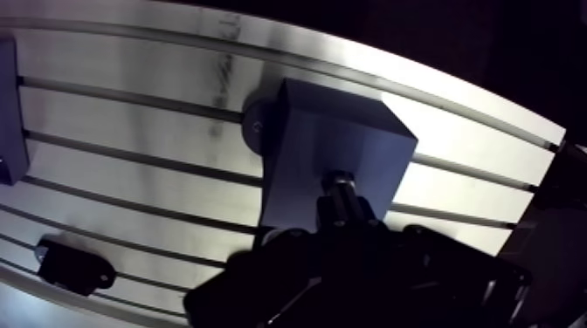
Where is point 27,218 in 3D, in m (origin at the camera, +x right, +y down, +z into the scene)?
(-0.274, 0.055, 0.284)

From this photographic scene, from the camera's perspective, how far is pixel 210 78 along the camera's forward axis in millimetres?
225

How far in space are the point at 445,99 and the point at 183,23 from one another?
0.664 ft

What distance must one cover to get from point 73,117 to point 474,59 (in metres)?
1.345

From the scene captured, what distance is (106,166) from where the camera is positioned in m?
0.256

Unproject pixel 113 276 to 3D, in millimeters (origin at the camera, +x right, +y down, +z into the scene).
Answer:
(-179, 117, 312)

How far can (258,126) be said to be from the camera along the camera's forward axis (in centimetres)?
23.5

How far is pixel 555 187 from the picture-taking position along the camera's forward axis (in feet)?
4.470

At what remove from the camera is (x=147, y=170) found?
0.851 ft

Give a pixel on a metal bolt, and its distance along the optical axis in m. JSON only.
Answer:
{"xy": [339, 181], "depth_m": 0.178}

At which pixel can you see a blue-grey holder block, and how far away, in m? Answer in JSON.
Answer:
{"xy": [328, 161], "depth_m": 0.182}

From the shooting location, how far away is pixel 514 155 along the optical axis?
262mm

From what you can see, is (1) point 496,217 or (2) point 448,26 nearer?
(1) point 496,217

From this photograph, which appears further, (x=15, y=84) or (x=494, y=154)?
(x=494, y=154)

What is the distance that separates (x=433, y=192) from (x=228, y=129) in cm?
18.5

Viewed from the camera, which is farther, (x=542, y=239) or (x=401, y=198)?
(x=542, y=239)

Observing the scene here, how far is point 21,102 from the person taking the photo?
22.3 centimetres

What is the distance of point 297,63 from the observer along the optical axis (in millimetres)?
227

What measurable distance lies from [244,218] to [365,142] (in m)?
0.144
